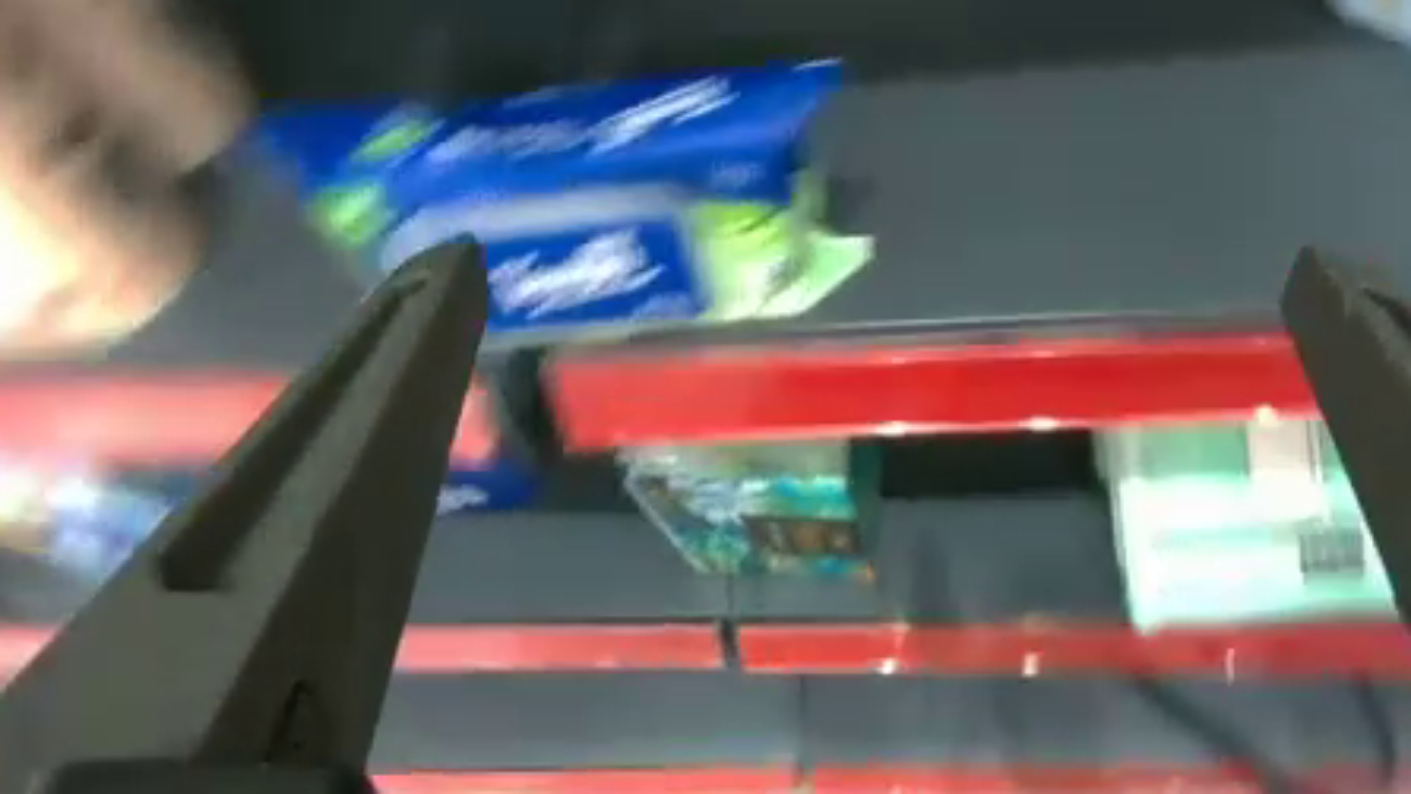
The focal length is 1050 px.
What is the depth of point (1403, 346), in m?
0.105
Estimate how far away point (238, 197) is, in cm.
48.0
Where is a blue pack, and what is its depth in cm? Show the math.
Pixel: (609, 181)
Edge pixels: (322, 227), (795, 187)
Span in pixels = sqrt((795 - 322)^2 + (227 - 187)^2) = 475 px
Real span ≈ 16.8 cm
Distance from the camera = focal length * real span / span in pixels = 1050 * 16.8 / 475 = 37.1 cm
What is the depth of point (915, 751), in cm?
104.5
